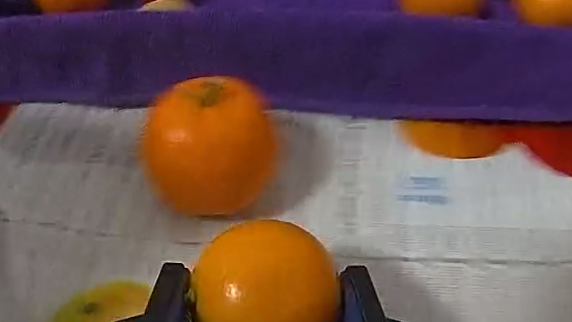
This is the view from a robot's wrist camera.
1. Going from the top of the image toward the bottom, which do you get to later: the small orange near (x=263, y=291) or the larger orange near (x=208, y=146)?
the small orange
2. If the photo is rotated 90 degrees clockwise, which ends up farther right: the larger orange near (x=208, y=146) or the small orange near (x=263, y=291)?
the larger orange
